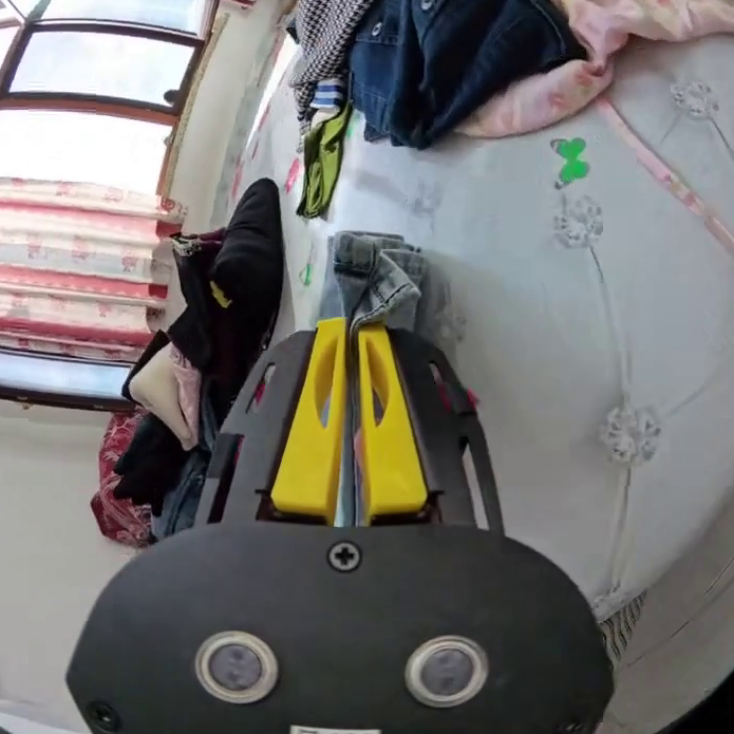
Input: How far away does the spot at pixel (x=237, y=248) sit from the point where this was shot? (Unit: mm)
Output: Depth: 474 millimetres.
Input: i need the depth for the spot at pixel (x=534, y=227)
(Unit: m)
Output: Estimated at 0.166 metres.
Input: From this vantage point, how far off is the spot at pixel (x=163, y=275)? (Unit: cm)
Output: Somewhere near 146.0 centimetres.
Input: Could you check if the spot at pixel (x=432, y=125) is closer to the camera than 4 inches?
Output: no
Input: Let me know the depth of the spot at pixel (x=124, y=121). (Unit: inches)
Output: 39.5 inches, roughly.
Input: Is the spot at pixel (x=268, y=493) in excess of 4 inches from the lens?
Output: no
